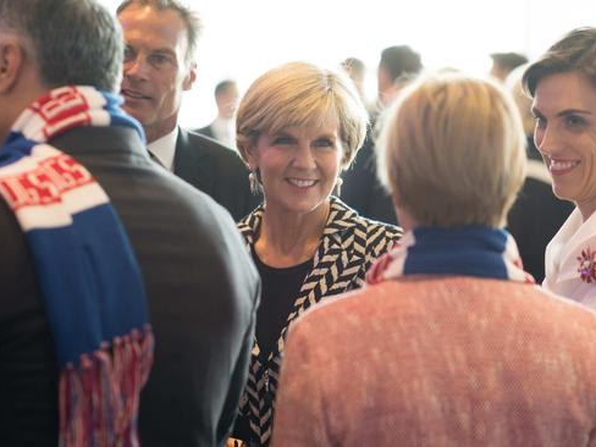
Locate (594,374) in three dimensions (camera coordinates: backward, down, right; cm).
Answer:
(-154, 21, 42)

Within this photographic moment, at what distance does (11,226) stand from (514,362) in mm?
713

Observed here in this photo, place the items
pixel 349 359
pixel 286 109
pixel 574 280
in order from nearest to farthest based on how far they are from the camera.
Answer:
pixel 349 359, pixel 574 280, pixel 286 109

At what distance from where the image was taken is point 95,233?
62.6 inches

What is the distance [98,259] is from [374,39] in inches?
300

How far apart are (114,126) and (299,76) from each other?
3.19 ft

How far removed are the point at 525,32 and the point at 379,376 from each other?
8.16 meters

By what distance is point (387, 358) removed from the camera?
1503 mm

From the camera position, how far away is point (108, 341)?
5.20 ft

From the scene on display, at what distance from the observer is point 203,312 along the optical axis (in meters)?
1.71

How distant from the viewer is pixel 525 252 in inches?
155

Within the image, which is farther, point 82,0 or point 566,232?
point 566,232

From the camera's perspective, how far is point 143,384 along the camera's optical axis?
65.1 inches

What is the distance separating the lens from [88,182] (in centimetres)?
163

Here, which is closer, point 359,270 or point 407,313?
point 407,313

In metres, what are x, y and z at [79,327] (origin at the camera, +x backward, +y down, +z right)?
(-1.54, 0.14, -0.30)

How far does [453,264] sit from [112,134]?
22.7 inches

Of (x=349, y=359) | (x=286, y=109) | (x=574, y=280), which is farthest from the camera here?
(x=286, y=109)

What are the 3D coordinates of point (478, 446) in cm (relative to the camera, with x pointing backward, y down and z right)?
(-150, 31, 25)

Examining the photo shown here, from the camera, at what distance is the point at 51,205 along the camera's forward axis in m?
1.57

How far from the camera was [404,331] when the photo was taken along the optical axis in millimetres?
1513

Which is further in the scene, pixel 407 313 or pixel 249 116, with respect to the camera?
pixel 249 116

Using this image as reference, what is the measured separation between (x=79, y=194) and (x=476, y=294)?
1.92 ft
